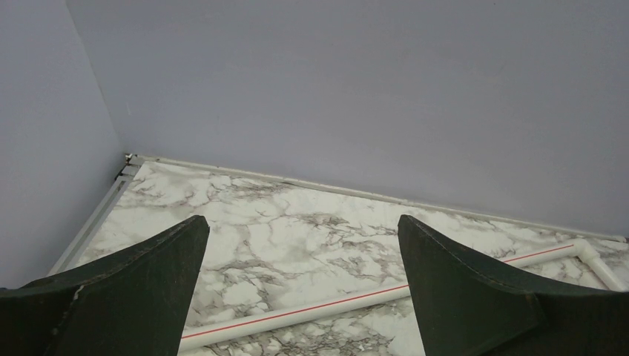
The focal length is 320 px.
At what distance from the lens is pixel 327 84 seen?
1.738 feet

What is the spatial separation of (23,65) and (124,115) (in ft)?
0.677

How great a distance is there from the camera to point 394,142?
0.604 meters

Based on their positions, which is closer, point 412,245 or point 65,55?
point 412,245

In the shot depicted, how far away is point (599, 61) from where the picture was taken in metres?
0.456

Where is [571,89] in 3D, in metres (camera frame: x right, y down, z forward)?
(0.394, -0.143, 0.492)

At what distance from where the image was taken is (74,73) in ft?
1.654

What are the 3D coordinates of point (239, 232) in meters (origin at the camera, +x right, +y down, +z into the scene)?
(-0.134, 0.088, 0.554)

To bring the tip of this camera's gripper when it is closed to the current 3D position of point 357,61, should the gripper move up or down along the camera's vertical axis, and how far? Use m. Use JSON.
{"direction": "up", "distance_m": 0.204}

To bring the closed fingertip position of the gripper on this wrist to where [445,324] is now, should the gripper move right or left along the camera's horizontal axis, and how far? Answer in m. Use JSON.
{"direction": "right", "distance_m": 0.046}

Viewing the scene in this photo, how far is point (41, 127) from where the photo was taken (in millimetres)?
454

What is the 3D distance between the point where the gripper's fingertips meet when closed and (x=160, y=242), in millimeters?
63

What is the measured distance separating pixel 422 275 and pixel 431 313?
13 mm

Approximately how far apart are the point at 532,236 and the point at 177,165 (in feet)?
2.362

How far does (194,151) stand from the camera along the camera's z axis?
2.219ft

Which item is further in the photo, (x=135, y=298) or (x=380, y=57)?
(x=380, y=57)

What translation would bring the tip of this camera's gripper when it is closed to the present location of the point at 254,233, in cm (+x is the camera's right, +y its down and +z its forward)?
(-10.3, 7.2, 40.7)

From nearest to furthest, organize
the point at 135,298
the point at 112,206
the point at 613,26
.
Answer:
1. the point at 135,298
2. the point at 613,26
3. the point at 112,206

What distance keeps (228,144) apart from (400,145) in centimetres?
34.2

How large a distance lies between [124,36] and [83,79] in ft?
0.354

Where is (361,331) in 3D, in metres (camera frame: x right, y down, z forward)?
(0.065, 0.223, 0.473)

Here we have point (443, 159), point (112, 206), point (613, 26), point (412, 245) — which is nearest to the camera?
point (412, 245)

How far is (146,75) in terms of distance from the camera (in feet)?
1.795

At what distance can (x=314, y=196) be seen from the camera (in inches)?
24.78

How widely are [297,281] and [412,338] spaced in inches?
7.55

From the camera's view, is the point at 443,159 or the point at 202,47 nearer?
the point at 202,47

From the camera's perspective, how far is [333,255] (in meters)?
0.549
